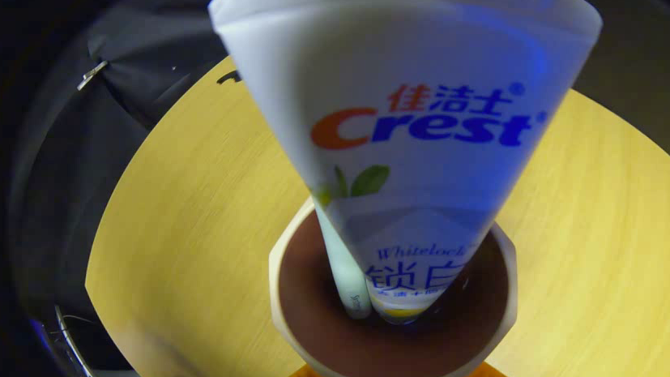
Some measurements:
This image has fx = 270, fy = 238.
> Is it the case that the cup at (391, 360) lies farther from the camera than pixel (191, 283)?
no
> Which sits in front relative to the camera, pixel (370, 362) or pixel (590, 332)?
pixel (370, 362)
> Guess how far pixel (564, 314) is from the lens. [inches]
approx. 5.3 in
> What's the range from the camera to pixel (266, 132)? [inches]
approx. 12.0 in
